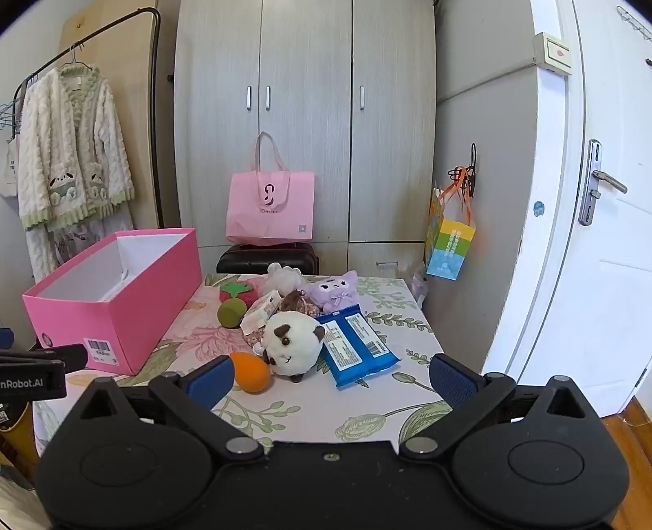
Q: how far between the open pink box located at <118, 314> and pixel <366, 336>
Round it.
A: 31 centimeters.
Q: Is pixel <428, 104> more remote from the camera than the purple plush located at <334, 292>? Write 1 for yes and 0 for no.
A: 1
Q: Determine whether the green ball located at <230, 312> or the pink tote located at <270, 208> is closer to the camera.
A: The green ball.
Q: Which one's nearer, the orange sponge located at <250, 371> or the white fluffy toy located at <283, 275>?
A: The orange sponge.
Q: Tell me the distance from the viewpoint to the open pink box located at <118, 314>. Round it.
A: 29 centimeters.
Q: Please compare the white panda plush located at <291, 340> and pixel <229, 201> and say which is nearer to the camera.
A: The white panda plush located at <291, 340>.
